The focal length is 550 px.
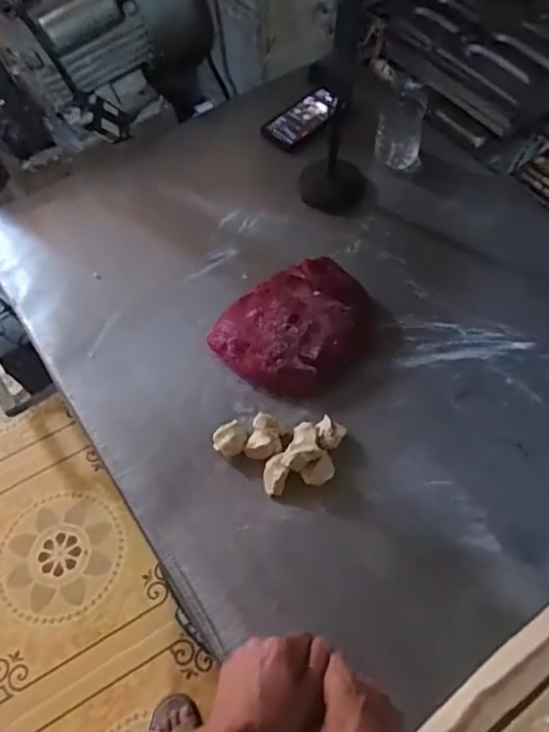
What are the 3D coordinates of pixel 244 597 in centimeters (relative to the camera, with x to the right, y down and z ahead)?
(-3.4, 26.2, 62.8)

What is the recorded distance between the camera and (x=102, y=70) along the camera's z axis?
3.361 feet

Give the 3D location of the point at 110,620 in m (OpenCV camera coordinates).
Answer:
(-0.406, 0.631, 1.373)

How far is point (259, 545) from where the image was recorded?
0.658m

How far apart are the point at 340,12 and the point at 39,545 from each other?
1461mm

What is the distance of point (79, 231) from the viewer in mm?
951

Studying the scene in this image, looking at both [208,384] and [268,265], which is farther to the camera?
[268,265]

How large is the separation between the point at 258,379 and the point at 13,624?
3.488 feet

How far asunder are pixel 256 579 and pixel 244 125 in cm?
82.0

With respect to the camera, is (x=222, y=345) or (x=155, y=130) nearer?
(x=222, y=345)

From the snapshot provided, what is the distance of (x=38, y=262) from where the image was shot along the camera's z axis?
0.888 m

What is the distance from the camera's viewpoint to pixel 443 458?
71.2cm

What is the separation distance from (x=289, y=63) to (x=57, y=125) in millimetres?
510

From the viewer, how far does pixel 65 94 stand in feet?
3.355

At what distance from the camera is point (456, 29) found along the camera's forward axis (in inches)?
40.14

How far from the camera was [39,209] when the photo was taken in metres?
0.987

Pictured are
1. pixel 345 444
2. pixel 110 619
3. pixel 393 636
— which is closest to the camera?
pixel 393 636

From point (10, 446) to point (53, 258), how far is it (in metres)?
0.925

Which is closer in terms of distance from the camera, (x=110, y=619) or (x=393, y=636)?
(x=393, y=636)

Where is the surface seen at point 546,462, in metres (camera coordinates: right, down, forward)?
(0.342, 0.121, 0.697)

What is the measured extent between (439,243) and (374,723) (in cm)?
68.3

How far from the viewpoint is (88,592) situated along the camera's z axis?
1400mm

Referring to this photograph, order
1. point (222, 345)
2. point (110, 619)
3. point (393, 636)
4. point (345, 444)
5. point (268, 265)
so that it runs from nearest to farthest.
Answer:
point (393, 636)
point (345, 444)
point (222, 345)
point (268, 265)
point (110, 619)
